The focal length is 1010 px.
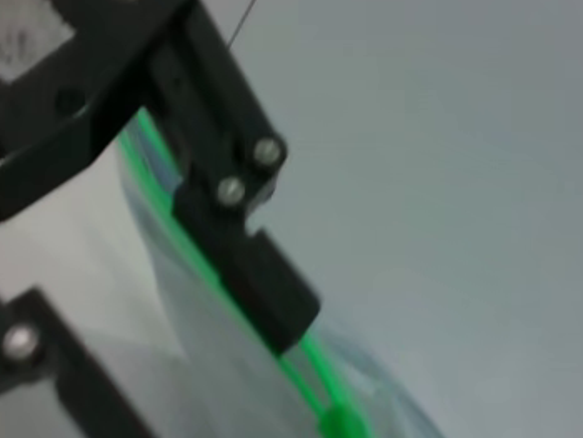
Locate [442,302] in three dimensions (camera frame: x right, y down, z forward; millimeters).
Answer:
(76, 42, 509)

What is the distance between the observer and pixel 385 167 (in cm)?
53.6

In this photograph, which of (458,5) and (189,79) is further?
(458,5)

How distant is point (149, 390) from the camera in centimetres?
41.8

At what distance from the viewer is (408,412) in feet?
1.654

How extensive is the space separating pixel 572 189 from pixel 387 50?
13.2 centimetres

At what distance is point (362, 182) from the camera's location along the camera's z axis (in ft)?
1.791

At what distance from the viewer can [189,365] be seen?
1.458ft

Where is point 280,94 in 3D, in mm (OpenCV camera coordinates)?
(-6, -73, 587)

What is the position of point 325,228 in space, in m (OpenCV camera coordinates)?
(0.019, 0.006, 0.561)

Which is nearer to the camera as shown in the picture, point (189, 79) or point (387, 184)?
point (189, 79)

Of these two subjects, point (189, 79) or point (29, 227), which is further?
point (29, 227)

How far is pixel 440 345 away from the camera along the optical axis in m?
0.509

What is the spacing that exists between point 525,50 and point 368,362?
177 millimetres

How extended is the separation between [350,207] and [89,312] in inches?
6.70

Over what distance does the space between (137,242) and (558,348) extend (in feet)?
0.692

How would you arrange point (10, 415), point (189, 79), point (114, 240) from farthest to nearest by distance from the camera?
point (114, 240)
point (10, 415)
point (189, 79)

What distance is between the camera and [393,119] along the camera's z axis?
53.4 cm

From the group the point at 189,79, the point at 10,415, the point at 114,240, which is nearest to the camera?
the point at 189,79

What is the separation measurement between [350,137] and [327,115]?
2.1cm

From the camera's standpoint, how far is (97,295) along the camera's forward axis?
452mm

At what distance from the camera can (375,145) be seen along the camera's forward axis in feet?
1.775
